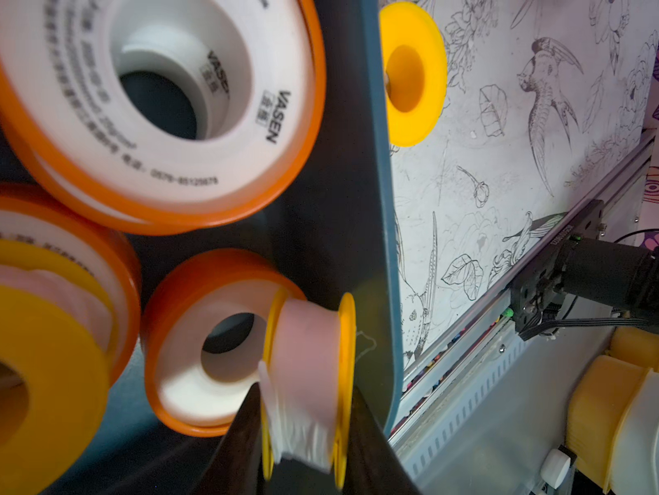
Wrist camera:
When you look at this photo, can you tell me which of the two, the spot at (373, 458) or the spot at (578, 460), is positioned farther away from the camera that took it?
the spot at (578, 460)
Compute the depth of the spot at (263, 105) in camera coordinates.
72 millimeters
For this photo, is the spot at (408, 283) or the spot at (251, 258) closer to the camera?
the spot at (251, 258)
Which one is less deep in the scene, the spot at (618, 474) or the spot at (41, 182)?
the spot at (41, 182)
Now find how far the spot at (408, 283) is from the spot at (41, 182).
201 millimeters
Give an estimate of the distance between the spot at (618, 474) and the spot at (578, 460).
59 millimeters
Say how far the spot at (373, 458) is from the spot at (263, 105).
85 millimeters
